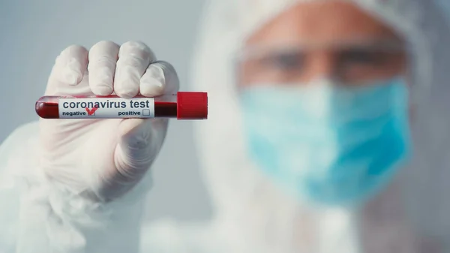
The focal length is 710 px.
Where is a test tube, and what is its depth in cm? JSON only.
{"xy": [124, 106], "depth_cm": 43.3}
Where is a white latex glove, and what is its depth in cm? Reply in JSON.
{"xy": [104, 140], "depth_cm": 49.7}
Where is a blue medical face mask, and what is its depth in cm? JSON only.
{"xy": [328, 137], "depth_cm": 57.3}
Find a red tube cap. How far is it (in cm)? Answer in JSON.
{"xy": [192, 105], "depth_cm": 43.0}
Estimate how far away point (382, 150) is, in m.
0.580
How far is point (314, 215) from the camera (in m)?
0.589
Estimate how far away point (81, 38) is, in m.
0.576
